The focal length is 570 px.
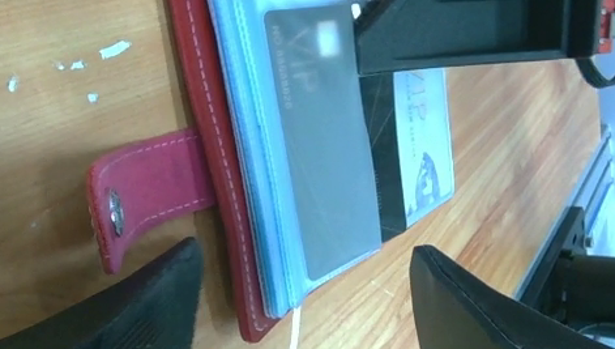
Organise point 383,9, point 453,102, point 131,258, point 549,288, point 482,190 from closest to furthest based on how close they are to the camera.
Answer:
point 131,258
point 383,9
point 453,102
point 482,190
point 549,288

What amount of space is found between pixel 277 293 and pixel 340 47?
8.2 cm

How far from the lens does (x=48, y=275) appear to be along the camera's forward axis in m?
0.120

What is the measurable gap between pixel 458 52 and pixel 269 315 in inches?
4.48

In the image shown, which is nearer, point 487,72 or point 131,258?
point 131,258

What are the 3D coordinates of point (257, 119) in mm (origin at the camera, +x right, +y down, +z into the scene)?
(-14, -15, 158)

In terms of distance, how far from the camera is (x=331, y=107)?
0.184m

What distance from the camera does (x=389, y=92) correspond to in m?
0.211

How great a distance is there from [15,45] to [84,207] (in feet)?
0.121

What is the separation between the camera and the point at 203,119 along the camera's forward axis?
15.0 centimetres

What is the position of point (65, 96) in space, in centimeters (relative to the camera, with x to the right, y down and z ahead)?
(-5.3, -1.7, 12.3)

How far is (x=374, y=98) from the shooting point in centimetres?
20.2

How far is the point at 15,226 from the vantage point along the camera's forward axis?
115 millimetres

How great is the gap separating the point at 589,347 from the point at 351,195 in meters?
0.115

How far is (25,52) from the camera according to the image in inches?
4.58

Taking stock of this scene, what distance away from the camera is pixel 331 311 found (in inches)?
8.10

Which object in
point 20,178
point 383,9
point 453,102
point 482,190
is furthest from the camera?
point 482,190

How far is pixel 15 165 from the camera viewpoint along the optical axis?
4.51 inches

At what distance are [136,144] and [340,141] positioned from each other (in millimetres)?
73

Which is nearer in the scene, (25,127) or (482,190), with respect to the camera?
(25,127)

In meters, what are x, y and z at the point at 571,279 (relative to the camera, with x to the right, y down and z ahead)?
(0.201, 0.080, 0.427)

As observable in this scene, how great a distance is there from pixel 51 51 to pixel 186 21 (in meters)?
0.037
